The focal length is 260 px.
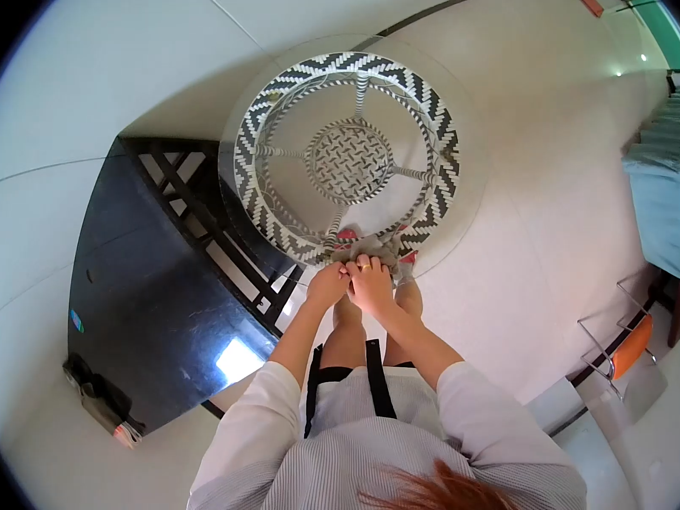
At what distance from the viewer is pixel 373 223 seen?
1109 mm

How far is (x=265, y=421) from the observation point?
0.860 ft

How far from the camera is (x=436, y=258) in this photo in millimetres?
1080

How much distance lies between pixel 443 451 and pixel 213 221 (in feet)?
1.929

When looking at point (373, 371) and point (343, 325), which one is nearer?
point (373, 371)

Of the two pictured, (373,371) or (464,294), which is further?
(464,294)

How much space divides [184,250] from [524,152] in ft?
4.264

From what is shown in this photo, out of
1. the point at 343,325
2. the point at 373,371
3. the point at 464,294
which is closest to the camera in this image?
the point at 373,371

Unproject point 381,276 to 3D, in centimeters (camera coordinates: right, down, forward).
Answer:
(8.2, 4.2, 50.9)

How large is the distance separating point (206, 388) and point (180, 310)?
245 millimetres

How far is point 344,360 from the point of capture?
0.566 metres

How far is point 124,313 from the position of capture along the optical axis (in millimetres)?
539

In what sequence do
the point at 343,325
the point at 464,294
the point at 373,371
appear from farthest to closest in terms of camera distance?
the point at 464,294 > the point at 343,325 > the point at 373,371

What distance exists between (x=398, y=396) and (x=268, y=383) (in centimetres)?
24.8

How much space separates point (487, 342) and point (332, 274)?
4.091 feet

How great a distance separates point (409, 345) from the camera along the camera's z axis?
1.280ft

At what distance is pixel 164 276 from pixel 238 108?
0.385m

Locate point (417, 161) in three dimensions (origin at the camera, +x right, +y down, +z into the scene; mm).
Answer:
(290, -361, 930)

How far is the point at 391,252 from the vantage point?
0.537 m

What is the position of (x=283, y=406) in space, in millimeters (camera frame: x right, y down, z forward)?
(-77, 196, 296)

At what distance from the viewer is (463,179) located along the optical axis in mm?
1007

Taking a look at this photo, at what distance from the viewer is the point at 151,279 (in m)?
0.474
